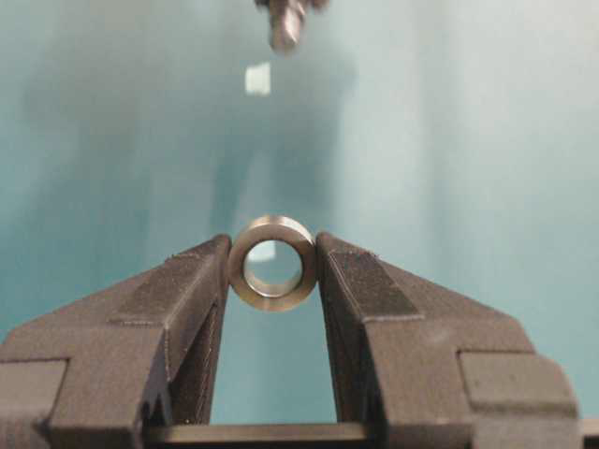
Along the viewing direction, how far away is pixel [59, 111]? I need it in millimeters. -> 266 millimeters or so.
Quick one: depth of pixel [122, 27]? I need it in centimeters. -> It's roughly 28.3 centimeters from the lens.
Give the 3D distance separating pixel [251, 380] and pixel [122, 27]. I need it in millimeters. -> About 176 millimeters apart.
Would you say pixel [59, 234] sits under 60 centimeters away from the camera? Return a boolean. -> true
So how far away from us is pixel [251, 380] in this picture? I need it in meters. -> It's 0.221 meters away.
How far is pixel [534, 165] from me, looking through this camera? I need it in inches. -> About 10.3 inches from the camera.
